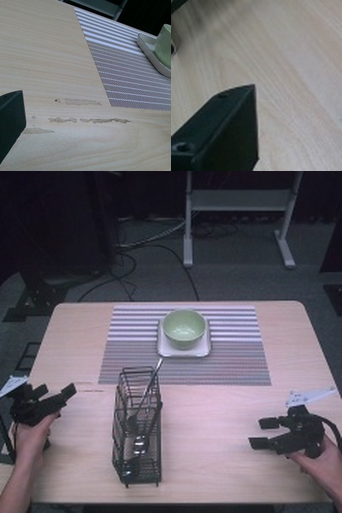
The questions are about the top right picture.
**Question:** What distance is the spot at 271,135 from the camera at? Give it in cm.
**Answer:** Depth: 19.3 cm.

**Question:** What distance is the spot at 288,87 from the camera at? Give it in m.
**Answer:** It's about 0.204 m away.

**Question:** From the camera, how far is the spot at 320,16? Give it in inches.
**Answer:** 8.6 in.

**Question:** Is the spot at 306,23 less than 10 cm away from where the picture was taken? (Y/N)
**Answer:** N

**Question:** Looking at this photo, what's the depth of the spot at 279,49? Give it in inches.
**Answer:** I'd say 8.9 in.

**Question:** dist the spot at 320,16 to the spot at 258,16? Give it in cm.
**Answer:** Best guess: 5.6 cm.

